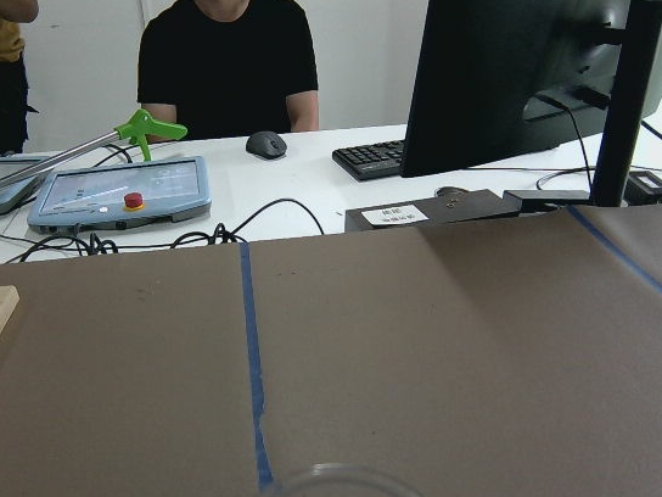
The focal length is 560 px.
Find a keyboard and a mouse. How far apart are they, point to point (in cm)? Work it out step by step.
Keyboard: at (366, 161), depth ≈ 109.6 cm
Mouse: at (263, 143), depth ≈ 118.7 cm
Gap across the image ≈ 21.1 cm
Depth gap = 118.7 − 109.6 = 9.1 cm
Distance = √(gap across the image² + depth gap²) = √(21.1² + 9.1²) = 23.0 cm
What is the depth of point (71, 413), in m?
0.432
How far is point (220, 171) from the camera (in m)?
1.124
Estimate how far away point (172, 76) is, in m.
1.450
